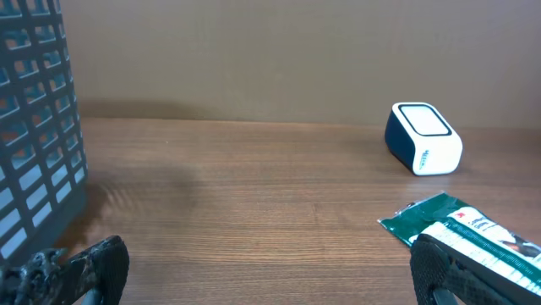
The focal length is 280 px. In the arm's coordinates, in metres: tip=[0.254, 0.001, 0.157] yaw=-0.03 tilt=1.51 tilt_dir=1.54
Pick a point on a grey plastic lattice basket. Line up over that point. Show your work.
Grey plastic lattice basket: at (44, 173)
Going straight down, the gripper lands: below the picture
Gap right in the picture ≈ -0.218 m
Gap up in the picture ≈ 0.153 m
Picture right, in the arm's axes = (cos(yaw), sin(yaw)) = (cos(-0.03), sin(-0.03)) = (1.000, -0.030)
Picture up, in the arm's axes = (-sin(yaw), cos(yaw)) = (0.030, 1.000)
Move = gap right × picture right + gap up × picture up = -0.218 × (1.000, -0.030) + 0.153 × (0.030, 1.000) = (-0.213, 0.160) m
New position = tip + move = (0.254, 0.001) + (-0.213, 0.160) = (0.041, 0.161) m
Distance to move = √((-0.213)² + 0.160²) = 0.266 m
Lined up to begin with (within 0.02 m)? 0.266 ≥ 0.02, so no
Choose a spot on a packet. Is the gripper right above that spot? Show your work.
Packet: at (442, 217)
Going straight down, the gripper lands: below the picture
Gap right in the picture ≈ 0.228 m
Gap up in the picture ≈ 0.202 m
Picture right, in the arm's axes = (cos(yaw), sin(yaw)) = (cos(-0.03), sin(-0.03)) = (1.000, -0.030)
Picture up, in the arm's axes = (-sin(yaw), cos(yaw)) = (0.030, 1.000)
Move = gap right × picture right + gap up × picture up = 0.228 × (1.000, -0.030) + 0.202 × (0.030, 1.000) = (0.234, 0.195) m
New position = tip + move = (0.254, 0.001) + (0.234, 0.195) = (0.488, 0.196) m
Distance to move = √(0.234² + 0.195²) = 0.305 m
Lined up (within 0.02 m)? 0.305 ≥ 0.02, so no
